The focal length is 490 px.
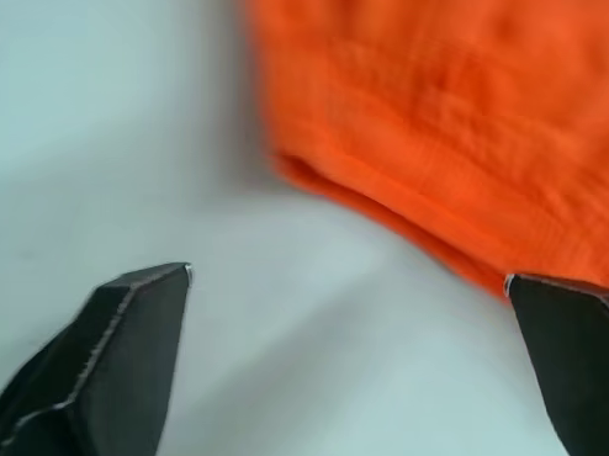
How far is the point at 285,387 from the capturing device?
14.1 centimetres

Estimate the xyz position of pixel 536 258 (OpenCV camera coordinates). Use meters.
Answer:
(0.076, 0.010, 0.156)

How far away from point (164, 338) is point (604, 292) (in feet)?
0.238

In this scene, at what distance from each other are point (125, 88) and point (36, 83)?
0.065ft

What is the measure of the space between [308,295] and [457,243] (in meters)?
0.050

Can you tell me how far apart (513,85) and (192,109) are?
97mm

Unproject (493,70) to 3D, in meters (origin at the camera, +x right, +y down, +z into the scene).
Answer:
(0.057, -0.047, 0.148)

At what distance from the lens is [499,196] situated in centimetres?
15.1

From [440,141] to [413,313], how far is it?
0.185 ft

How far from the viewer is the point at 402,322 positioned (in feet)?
0.518

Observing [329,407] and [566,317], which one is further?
[329,407]

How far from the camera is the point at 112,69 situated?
0.123 meters

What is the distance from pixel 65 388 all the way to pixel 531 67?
0.156m

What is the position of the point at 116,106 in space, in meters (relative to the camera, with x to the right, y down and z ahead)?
(-0.047, -0.030, 0.123)

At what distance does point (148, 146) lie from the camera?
0.410 ft

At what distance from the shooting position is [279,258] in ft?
0.445

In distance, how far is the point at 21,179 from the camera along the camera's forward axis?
0.382ft

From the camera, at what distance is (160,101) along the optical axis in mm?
126

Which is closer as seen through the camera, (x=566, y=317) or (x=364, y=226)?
(x=566, y=317)

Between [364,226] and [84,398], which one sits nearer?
[84,398]

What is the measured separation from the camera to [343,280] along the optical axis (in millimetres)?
147

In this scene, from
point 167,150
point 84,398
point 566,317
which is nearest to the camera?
point 84,398

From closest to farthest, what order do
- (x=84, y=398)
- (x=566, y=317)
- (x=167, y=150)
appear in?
(x=84, y=398) < (x=566, y=317) < (x=167, y=150)
